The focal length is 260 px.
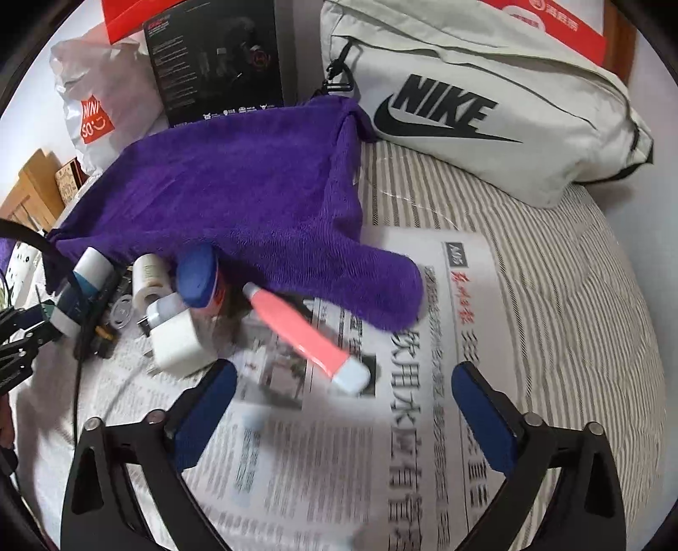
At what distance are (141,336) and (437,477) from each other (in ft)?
0.643

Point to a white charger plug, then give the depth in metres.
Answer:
[178, 339], 0.112 metres

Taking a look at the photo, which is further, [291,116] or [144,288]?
[291,116]

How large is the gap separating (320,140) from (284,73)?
163 mm

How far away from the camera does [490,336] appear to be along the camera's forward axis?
131 mm

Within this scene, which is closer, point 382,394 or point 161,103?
point 382,394

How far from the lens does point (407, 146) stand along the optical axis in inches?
9.69

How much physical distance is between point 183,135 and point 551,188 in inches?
17.08

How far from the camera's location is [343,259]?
4.83 inches

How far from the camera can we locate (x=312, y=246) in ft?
0.413

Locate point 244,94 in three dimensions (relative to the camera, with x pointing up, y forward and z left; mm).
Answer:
(280, 278, 145)

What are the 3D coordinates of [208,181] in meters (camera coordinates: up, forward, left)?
(0.106, 0.216, 0.135)

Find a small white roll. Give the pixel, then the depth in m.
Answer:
(148, 282), 0.127 m

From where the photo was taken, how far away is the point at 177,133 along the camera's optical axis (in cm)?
24.9

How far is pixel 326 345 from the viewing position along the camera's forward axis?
125mm

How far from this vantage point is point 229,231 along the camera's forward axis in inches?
5.15

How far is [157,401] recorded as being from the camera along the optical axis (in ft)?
0.375

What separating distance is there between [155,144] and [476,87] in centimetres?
39.3

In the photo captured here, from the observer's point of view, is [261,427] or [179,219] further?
[179,219]

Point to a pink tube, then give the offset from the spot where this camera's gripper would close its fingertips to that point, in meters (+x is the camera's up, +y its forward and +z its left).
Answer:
(303,335), offset (0.013, -0.001, 0.022)

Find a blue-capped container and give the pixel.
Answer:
(197, 282)
